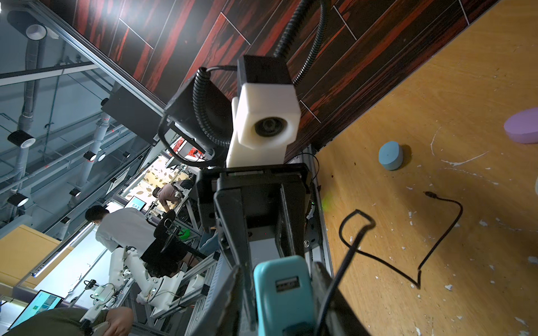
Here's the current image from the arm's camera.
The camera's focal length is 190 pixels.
The teal charger at (284, 300) sideways from the fingers: how far? Use a full sentence.
The side-to-side move that centers the gripper on the teal charger at (284, 300) is 0.2 in right.
